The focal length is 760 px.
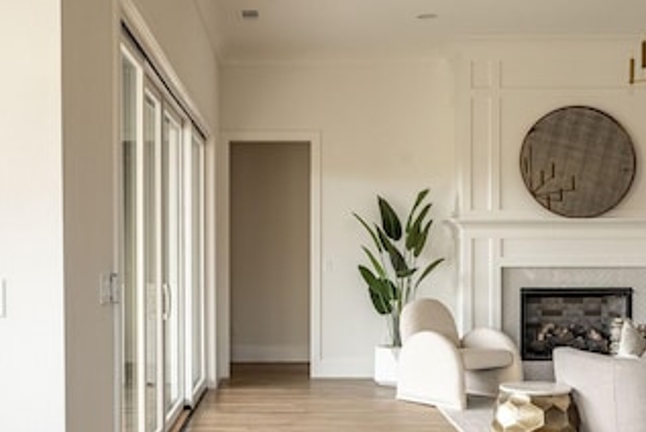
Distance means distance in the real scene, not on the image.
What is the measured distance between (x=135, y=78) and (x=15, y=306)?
5.79ft

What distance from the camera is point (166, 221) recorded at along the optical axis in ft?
16.2

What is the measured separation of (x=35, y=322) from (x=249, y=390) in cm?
459

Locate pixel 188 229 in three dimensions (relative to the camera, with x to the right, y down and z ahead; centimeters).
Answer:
(-104, 11, 587)

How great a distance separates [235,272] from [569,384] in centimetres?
509

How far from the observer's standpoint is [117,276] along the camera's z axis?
2.73m

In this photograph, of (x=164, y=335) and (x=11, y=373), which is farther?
(x=164, y=335)

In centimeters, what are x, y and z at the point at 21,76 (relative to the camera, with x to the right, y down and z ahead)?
(-84, -39, 212)

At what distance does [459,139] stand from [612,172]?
1358 millimetres

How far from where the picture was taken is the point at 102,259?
2.56m

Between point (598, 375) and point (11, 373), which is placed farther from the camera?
point (598, 375)

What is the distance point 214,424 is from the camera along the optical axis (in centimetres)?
508

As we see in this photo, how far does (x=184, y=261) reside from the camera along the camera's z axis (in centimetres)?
575

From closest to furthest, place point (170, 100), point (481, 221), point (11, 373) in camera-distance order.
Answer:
point (11, 373) → point (170, 100) → point (481, 221)

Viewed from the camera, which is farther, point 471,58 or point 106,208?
point 471,58

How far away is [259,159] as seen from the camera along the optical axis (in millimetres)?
8702

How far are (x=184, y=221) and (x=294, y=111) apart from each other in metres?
2.10

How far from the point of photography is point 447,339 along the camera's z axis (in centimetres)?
583

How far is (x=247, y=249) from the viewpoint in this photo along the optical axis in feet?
28.2

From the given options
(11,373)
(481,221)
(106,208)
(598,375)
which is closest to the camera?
(11,373)

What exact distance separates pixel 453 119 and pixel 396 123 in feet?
1.83

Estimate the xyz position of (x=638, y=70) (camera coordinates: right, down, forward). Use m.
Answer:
(2.75, -1.26, 6.89)

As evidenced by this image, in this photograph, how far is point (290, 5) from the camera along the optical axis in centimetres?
590
